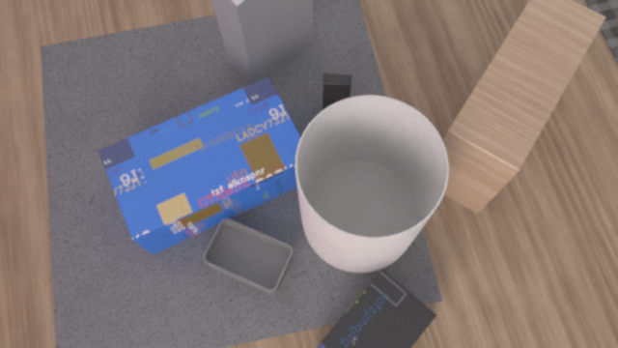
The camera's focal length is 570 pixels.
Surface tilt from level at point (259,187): 89 deg
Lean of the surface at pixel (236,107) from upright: 90 deg
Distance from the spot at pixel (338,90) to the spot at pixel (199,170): 6.3 inches
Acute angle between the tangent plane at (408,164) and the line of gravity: 1 deg
